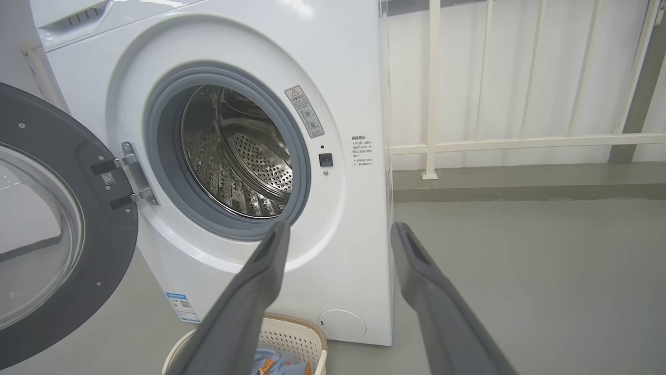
What's the range from the camera to the spot at column 387, row 339, in cm? 52.2 cm
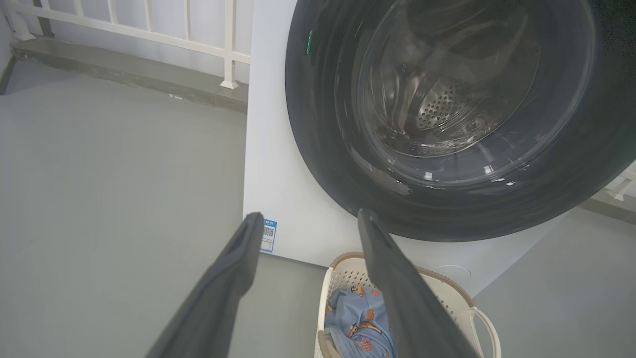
What's the range from the camera to the white railing @ column 149, row 24, in cm? 99.9 cm
